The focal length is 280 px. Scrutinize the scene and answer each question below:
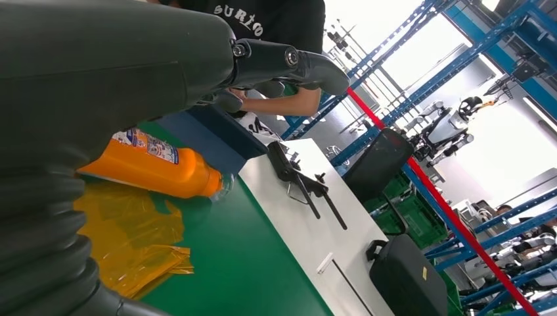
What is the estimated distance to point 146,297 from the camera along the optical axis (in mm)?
329

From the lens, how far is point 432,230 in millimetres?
2108

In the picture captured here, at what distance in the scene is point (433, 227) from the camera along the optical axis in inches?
82.97
